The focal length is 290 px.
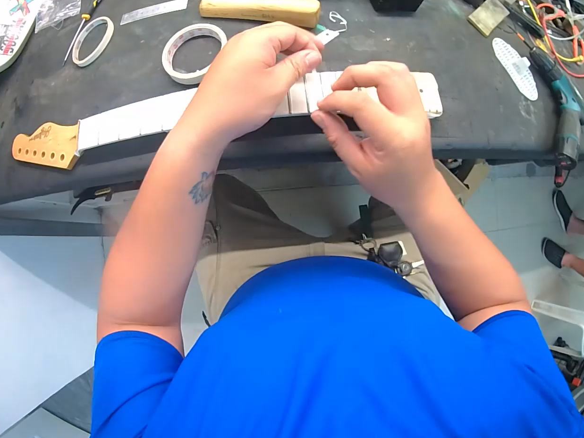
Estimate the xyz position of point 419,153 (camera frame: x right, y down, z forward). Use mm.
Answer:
(107, -55, 224)

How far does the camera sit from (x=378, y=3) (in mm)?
330

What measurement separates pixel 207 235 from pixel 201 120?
38.2 centimetres

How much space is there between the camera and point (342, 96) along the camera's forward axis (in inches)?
8.53

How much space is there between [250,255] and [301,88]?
1.072 ft

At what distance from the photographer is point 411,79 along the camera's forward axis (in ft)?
0.719

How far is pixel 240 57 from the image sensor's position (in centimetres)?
19.9

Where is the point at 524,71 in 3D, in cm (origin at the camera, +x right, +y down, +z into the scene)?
(41.4, -26.3, 33.9)

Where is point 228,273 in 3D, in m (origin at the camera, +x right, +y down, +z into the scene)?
(-0.121, 0.105, 0.541)

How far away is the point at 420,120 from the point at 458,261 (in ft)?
0.546

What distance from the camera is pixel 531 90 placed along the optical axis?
338 mm

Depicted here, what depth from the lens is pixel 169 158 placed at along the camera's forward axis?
0.223 metres

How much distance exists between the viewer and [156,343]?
26.0 centimetres

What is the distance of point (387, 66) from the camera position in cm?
20.5

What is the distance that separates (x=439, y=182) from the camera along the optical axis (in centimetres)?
27.4

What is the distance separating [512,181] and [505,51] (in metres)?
1.047
